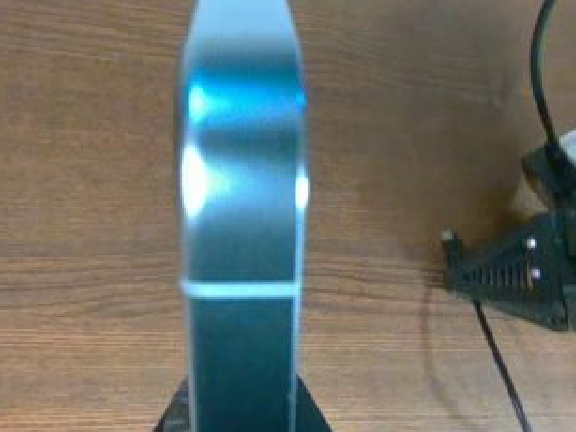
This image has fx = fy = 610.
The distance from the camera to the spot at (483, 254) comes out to 41.4 cm.
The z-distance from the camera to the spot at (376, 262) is 43.6 cm.
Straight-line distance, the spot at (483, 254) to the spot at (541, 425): 14.1 cm.
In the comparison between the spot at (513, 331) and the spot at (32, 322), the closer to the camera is the spot at (32, 322).
